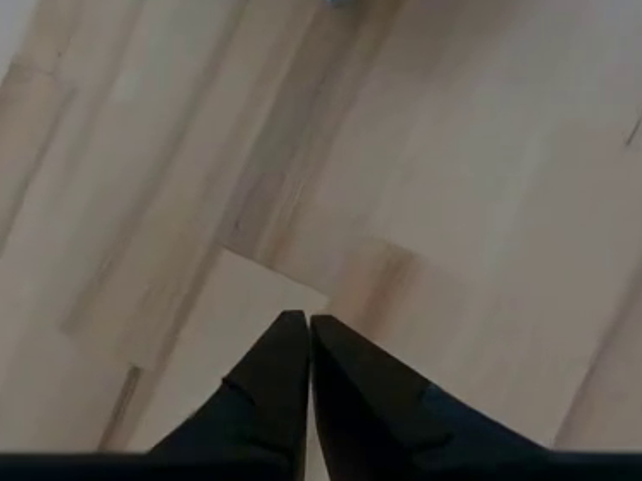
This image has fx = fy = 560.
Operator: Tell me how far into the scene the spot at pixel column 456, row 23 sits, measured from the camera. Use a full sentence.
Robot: The image puts the spot at pixel column 456, row 23 at a depth of 20.0 cm.
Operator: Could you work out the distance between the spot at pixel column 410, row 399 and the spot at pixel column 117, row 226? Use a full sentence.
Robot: From the spot at pixel column 410, row 399 to the spot at pixel column 117, row 226 it is 14.6 cm.
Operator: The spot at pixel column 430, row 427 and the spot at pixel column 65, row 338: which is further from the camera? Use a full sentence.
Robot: Of the spot at pixel column 430, row 427 and the spot at pixel column 65, row 338, the one sitting further away is the spot at pixel column 65, row 338.
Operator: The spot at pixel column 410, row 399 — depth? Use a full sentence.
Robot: The distance from the camera to the spot at pixel column 410, row 399 is 7.1 cm.
